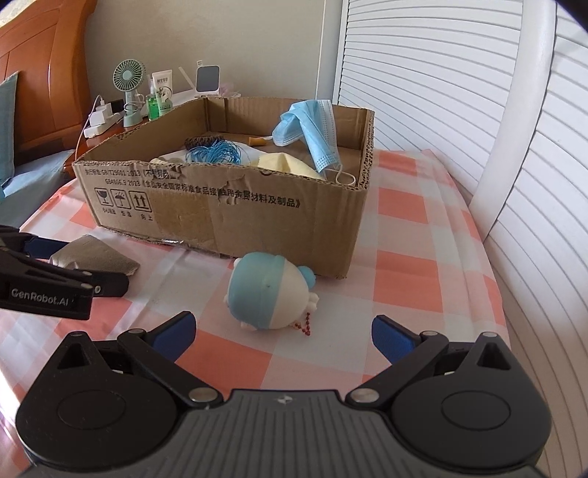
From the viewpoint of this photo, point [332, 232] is 16.5 centimetres away.
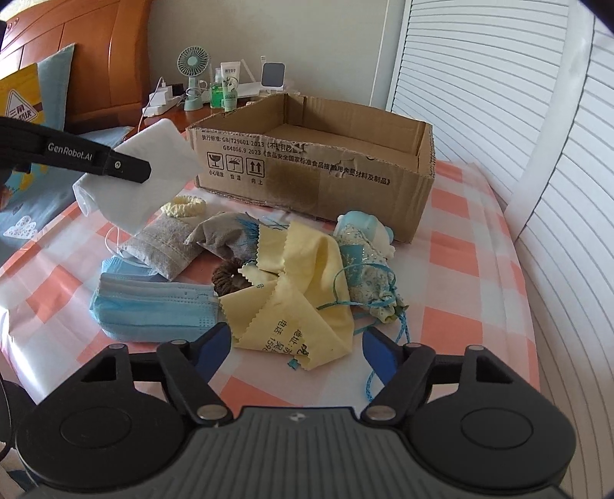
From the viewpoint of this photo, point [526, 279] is 32.0 centimetres away.
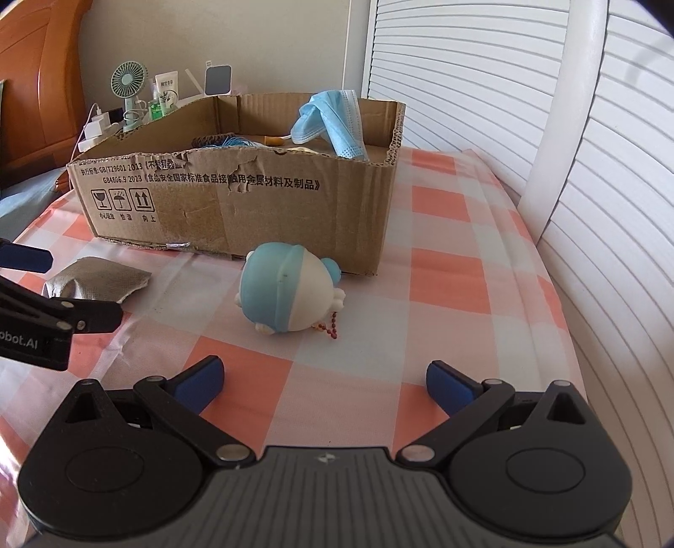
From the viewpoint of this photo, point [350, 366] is 15.7 centimetres away.
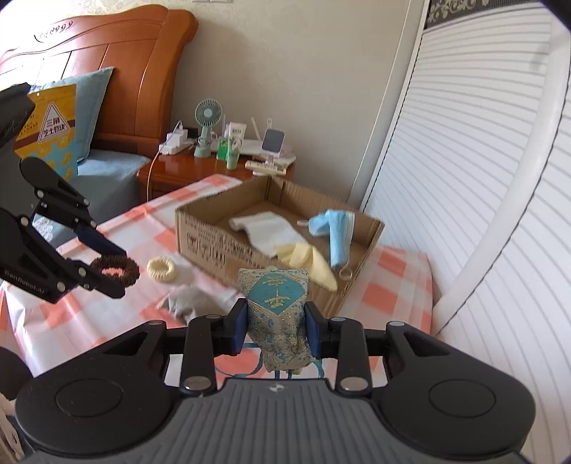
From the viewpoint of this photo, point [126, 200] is 73.6 centimetres away.
